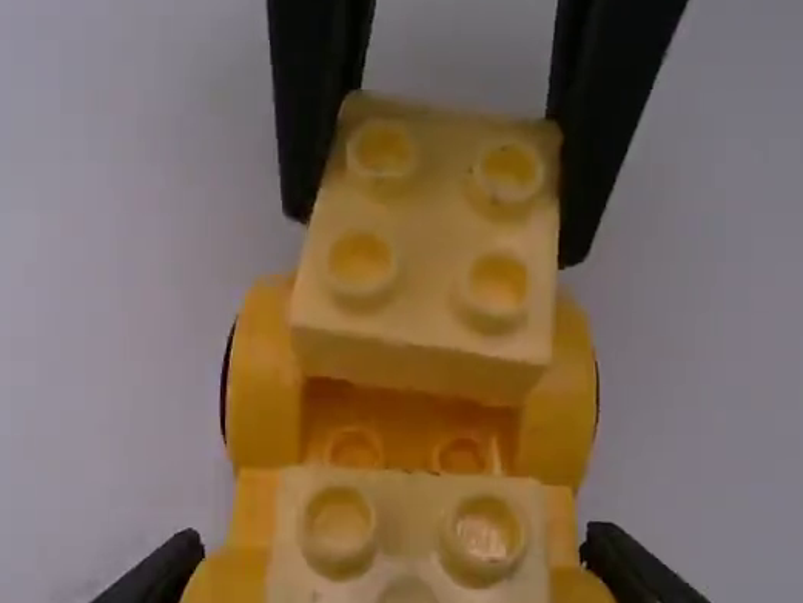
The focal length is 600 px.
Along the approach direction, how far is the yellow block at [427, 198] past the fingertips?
About 1.0 cm.
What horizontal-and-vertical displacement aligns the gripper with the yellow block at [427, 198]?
Right 0.4 cm; up 5.5 cm.
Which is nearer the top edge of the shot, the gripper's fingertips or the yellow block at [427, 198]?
The yellow block at [427, 198].
